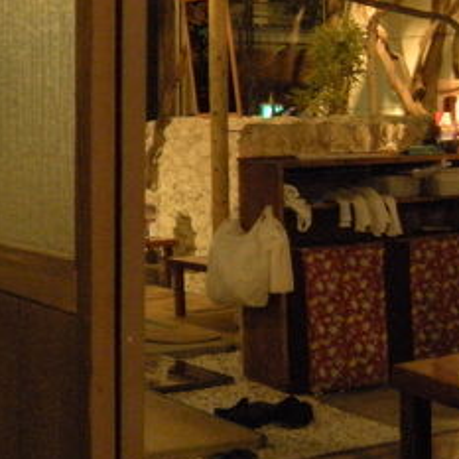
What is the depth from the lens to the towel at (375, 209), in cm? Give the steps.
Opposite edges: (366, 188), (379, 236)
Physical size parallel to the image plane ≈ 21.2 cm
Size in the image = √((379 − 366)² + (236 − 188)²) = 50 px
Focal length ≈ 1290 px
Distance from the camera = focal length × physical size ÷ size in the image = 1290 × 21.2 ÷ 50 = 547.0 cm
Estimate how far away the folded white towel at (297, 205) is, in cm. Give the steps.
Opposite edges: (285, 183), (309, 230)
Physical size parallel to the image plane ≈ 21.4 cm
Size in the image = √((309 − 285)² + (230 − 183)²) = 53 px
Distance from the camera = focal length × physical size ÷ size in the image = 1290 × 21.4 ÷ 53 = 520.9 cm
